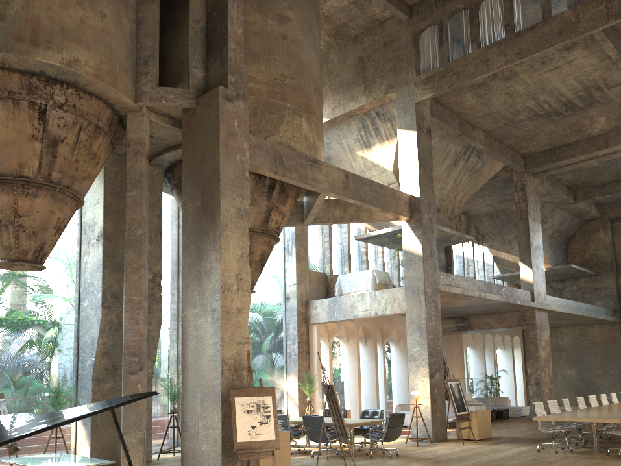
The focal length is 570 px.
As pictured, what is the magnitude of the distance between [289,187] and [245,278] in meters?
4.07

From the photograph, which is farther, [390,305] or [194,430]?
[390,305]

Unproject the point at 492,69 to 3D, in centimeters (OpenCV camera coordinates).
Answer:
(433, -386, 1415)

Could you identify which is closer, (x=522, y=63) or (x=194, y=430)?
(x=194, y=430)

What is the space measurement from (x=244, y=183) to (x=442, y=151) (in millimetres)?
10443

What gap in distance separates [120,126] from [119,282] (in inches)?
120

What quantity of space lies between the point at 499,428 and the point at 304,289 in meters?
7.33

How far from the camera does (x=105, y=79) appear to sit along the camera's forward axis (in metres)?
9.41

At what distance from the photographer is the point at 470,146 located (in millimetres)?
19321

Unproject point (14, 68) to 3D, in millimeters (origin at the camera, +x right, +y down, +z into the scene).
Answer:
(-4397, -2416, 8903)

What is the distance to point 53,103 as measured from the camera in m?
9.26

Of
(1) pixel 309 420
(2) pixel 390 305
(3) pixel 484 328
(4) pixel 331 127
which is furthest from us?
(3) pixel 484 328

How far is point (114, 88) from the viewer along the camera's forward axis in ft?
31.3

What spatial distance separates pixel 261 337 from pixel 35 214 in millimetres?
49256

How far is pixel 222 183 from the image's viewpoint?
30.9ft

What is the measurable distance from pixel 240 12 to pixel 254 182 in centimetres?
333

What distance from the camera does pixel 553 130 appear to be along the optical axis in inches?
743

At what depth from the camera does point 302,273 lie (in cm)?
1787

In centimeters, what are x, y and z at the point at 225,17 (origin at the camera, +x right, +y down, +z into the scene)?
(-145, -364, 1030)

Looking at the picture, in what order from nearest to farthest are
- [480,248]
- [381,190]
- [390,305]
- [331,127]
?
1. [381,190]
2. [390,305]
3. [331,127]
4. [480,248]

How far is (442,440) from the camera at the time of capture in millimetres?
13703

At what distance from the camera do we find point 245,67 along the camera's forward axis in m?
12.2

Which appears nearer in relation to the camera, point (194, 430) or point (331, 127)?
point (194, 430)
